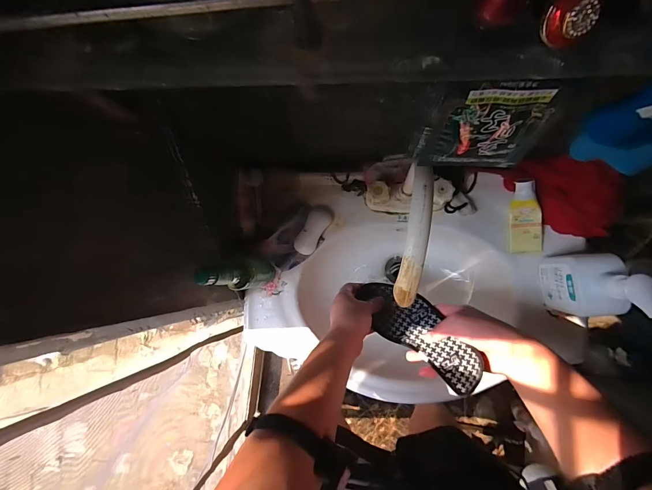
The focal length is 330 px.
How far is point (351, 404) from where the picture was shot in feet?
4.080

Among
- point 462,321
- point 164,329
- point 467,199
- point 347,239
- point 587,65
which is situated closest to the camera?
point 587,65

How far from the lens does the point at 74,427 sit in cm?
151.1

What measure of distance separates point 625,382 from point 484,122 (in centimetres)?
128.1

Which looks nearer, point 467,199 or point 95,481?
point 467,199

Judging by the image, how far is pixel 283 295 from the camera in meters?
0.606

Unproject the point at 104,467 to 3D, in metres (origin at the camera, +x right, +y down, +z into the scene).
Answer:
(-1.000, 1.003, 1.492)

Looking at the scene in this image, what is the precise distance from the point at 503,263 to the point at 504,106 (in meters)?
0.408

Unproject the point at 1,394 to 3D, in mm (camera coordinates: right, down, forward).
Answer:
(-1569, 724, 1596)

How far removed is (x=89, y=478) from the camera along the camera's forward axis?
4.888ft

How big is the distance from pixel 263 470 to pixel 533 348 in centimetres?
31.5

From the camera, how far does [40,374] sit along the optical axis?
1557 millimetres

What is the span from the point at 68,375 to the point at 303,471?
1.802 meters

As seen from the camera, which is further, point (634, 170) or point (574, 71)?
point (634, 170)

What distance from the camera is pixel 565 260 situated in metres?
0.463

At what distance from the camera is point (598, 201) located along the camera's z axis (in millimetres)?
487

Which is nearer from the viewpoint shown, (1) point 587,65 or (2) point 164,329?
(1) point 587,65

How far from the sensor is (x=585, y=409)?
317 mm

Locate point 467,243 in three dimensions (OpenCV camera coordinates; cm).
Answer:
(26.4, -0.3, 61.9)

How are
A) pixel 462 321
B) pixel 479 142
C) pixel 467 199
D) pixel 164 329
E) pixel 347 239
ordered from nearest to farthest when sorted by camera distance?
pixel 479 142
pixel 462 321
pixel 467 199
pixel 347 239
pixel 164 329

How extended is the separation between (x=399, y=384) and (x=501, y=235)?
12.32 inches

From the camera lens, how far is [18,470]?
1519mm

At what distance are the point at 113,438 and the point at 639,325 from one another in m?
2.083
